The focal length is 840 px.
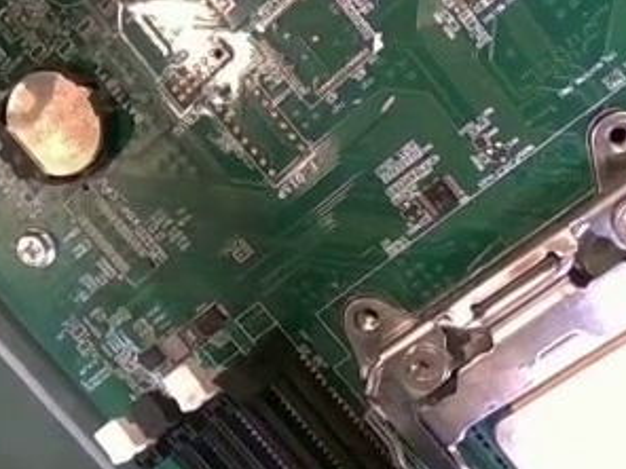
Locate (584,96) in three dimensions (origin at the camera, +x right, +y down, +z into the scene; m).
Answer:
(0.045, -0.023, 0.138)

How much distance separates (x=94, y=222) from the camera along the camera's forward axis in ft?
0.553

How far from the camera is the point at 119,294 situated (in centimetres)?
17.2

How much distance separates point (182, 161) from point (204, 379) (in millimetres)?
41

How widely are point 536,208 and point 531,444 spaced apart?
4.3 centimetres

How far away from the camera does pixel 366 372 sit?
0.517 feet

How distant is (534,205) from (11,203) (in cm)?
10.3

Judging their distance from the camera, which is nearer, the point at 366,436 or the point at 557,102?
the point at 557,102

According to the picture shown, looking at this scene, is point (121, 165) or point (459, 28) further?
point (121, 165)

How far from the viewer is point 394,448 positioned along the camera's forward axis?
163 millimetres

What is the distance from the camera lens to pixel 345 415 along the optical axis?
0.165 metres

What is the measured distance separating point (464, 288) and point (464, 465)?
0.116 ft

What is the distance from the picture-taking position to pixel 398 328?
6.16 inches

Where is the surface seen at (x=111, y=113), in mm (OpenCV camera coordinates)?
(-37, -22, 158)

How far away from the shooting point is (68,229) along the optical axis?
0.560ft

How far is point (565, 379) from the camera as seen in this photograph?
144mm

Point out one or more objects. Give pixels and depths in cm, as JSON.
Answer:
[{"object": "cpu cover", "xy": [550, 324], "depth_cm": 14.3}, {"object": "green motherboard", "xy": [204, 96], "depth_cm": 15.5}, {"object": "coin battery", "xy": [58, 123], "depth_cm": 15.9}]

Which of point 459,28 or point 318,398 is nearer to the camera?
point 459,28
